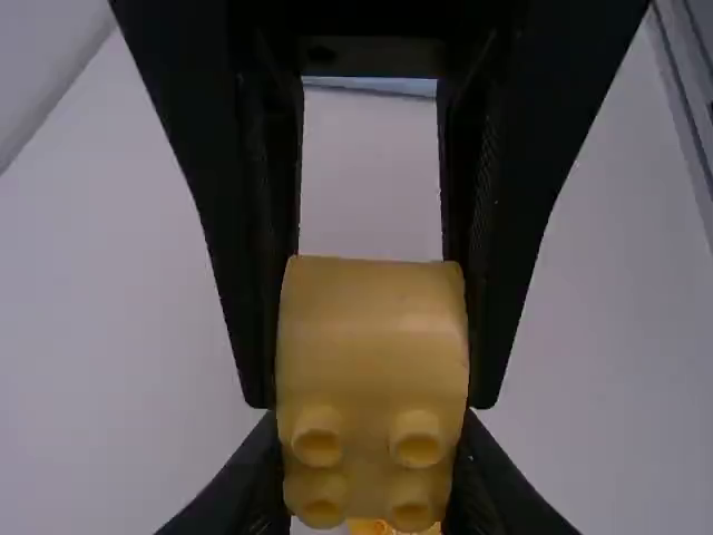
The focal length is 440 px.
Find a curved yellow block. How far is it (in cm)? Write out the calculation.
Position in the image: (373, 347)
Opposite edges: (276, 392), (465, 400)
Size in pixels = sqrt((465 - 276)**2 + (400 - 392)**2) = 189 px
Actual size ~ 3.1 cm
Depth = focal length * actual size / size in pixels = 440 * 3.1 / 189 = 7.2 cm
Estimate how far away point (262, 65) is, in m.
0.07
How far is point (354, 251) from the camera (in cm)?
38.0
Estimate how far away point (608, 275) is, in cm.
36.9
